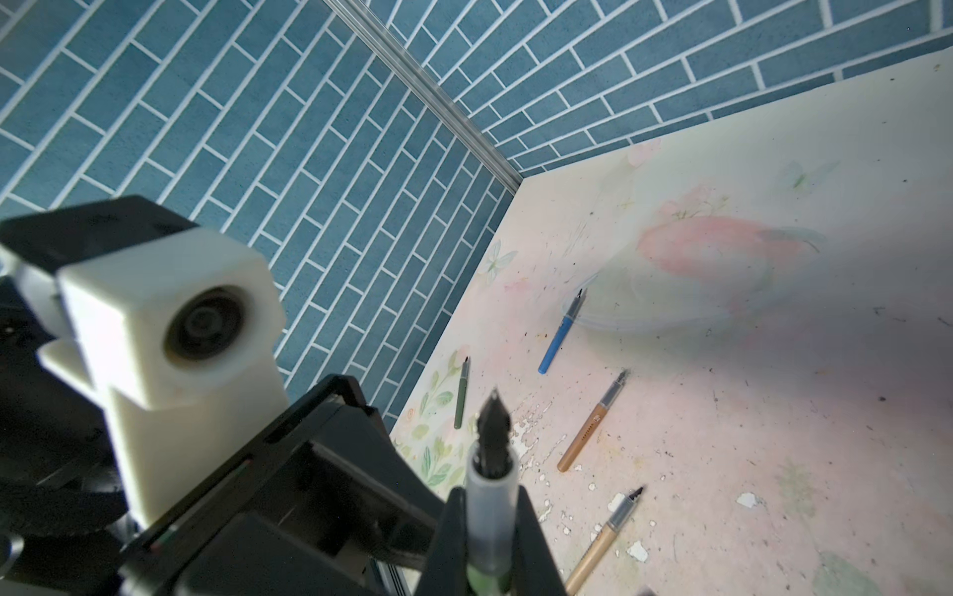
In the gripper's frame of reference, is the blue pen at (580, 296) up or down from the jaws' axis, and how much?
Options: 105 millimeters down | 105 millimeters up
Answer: 105 millimeters down
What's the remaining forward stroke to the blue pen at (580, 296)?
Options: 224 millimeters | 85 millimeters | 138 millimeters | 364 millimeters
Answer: 364 millimeters
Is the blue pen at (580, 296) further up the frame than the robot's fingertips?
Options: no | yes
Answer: yes
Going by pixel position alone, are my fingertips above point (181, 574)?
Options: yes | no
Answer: yes
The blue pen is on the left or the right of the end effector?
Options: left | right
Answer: right
